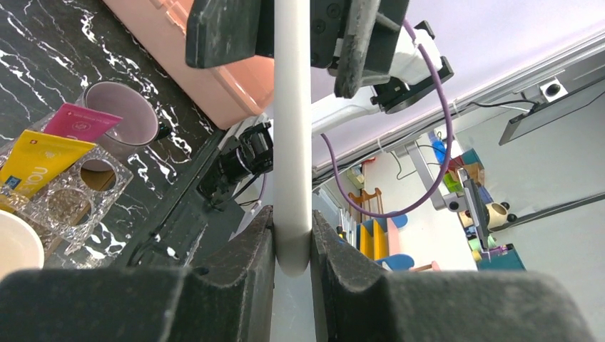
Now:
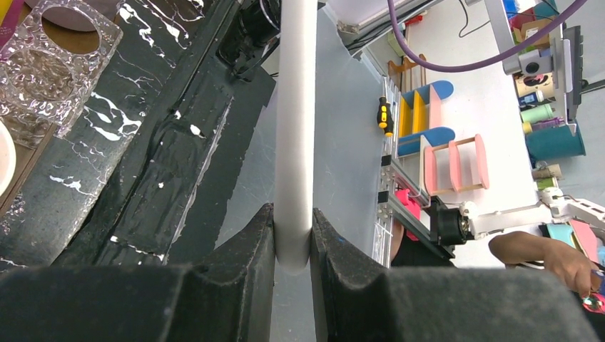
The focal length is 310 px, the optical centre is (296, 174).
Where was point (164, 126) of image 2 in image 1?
[144, 247]
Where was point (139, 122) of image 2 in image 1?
[124, 244]
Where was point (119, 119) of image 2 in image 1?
[108, 240]
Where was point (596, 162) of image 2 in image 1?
hidden
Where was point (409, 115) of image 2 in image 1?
[370, 242]
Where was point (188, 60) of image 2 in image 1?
[173, 193]
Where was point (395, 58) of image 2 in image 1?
[354, 191]
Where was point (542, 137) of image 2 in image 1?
[491, 264]
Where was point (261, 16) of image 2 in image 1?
[236, 161]
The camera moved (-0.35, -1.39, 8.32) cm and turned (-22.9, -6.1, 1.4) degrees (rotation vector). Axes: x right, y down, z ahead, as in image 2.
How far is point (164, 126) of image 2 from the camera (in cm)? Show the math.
Match in image 1: (144, 247)
Lens distortion: small
With the camera's turn undone = (144, 247) rotated by (22.9, 6.1, -1.4) degrees = (185, 124)
Disparity in x = 185 - 164 = 21 px
Pixels from centre = 185 - 296 = -111 px
Depth = (focal length * move right - pixels from centre * move ahead) / disparity = (310 * (-0.35) - (-111) * 8.32) / 21 = (-108.5 - (-923.52)) / 21 = 815.02 / 21 = 38.8 cm
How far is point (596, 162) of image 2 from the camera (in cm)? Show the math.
Match in image 1: hidden, so can't triangulate
Depth by eye: about 202.6 cm
